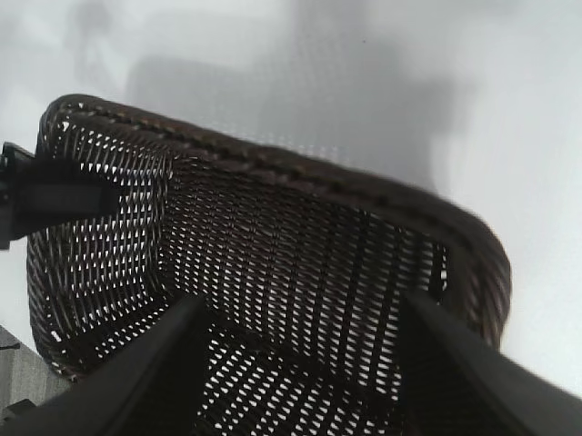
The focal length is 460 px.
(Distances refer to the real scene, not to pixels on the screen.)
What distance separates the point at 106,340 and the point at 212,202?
12.8 cm

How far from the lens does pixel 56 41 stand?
1.539ft

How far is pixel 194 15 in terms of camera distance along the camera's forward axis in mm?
390

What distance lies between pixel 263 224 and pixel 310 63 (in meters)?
0.126

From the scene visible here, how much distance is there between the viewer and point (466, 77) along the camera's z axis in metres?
0.294

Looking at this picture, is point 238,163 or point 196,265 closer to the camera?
point 238,163

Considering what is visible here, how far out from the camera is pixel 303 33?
0.345m

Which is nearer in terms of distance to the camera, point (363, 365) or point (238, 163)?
point (238, 163)

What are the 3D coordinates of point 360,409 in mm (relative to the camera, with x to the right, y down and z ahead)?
(44, 133, 310)

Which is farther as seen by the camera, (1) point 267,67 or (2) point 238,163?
(1) point 267,67

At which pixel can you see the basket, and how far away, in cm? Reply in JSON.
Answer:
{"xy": [301, 208], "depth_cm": 34.2}

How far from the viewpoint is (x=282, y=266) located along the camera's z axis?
13.80 inches

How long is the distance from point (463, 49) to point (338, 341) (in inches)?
8.30

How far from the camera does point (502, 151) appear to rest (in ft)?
0.934

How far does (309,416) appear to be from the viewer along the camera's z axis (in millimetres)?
305

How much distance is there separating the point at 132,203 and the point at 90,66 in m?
0.167

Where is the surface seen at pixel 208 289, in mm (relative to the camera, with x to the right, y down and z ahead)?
(-70, 66, 380)

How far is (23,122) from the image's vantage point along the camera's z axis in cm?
49.5
